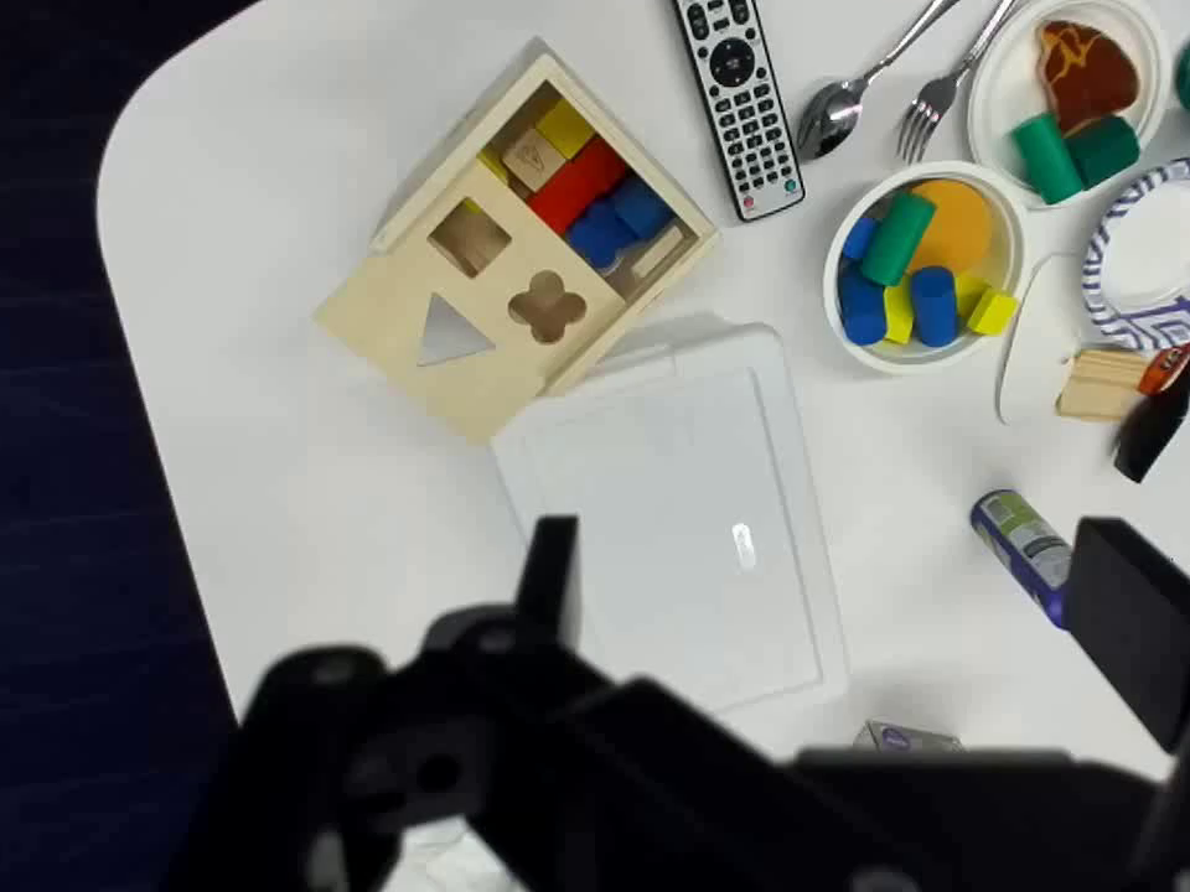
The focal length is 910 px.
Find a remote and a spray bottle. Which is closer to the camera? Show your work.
Remote: pixel (741, 110), depth ≈ 61.6 cm
Spray bottle: pixel (1022, 545), depth ≈ 74.6 cm
Compare the depths: 61.6 < 74.6
Closer to the camera: remote
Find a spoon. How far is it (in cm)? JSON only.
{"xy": [832, 120], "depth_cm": 63.0}
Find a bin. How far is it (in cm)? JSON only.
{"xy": [694, 533], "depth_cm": 65.2}
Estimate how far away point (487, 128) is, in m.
0.52
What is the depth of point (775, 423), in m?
0.62
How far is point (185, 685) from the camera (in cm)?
167.3
